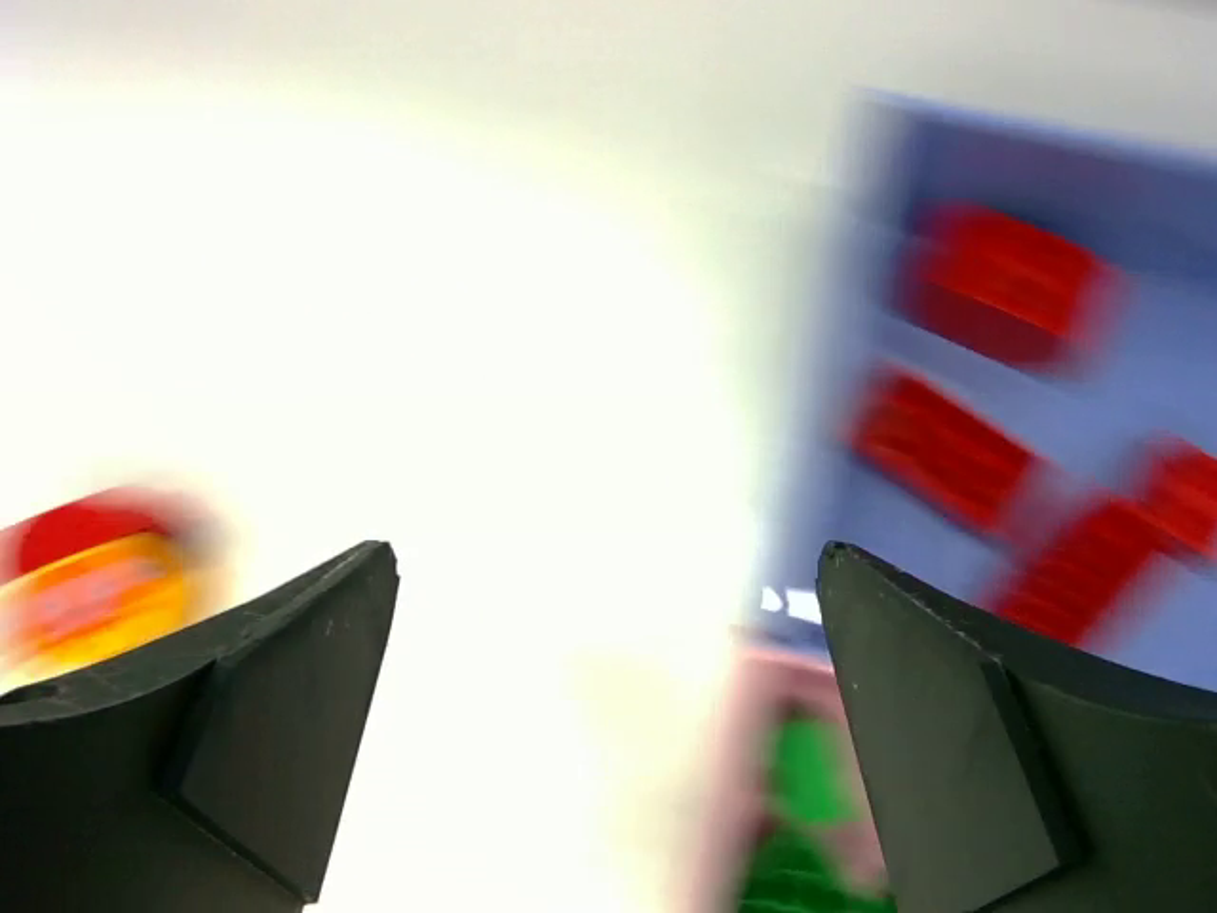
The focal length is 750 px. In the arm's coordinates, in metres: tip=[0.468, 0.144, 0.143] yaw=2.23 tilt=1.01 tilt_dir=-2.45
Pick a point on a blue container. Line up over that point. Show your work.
Blue container: at (1120, 212)
Spot straight below the gripper: (628, 565)
Error right in the picture ≈ 0.165 m
Error up in the picture ≈ 0.113 m
Picture right, in the arm's axes = (cos(yaw), sin(yaw)) = (cos(2.23), sin(2.23)) = (-0.612, 0.790)
Picture up, in the arm's axes = (-sin(yaw), cos(yaw)) = (-0.790, -0.612)
Move = error right × picture right + error up × picture up = 0.165 × (-0.612, 0.790) + 0.113 × (-0.790, -0.612) = (-0.190, 0.061) m
Target = tip + move = (0.468, 0.144) + (-0.190, 0.061) = (0.278, 0.205) m
Length of the move = √((-0.190)² + 0.061²) = 0.200 m
Already lined up (within 0.02 m)? 0.200 ≥ 0.02, so no
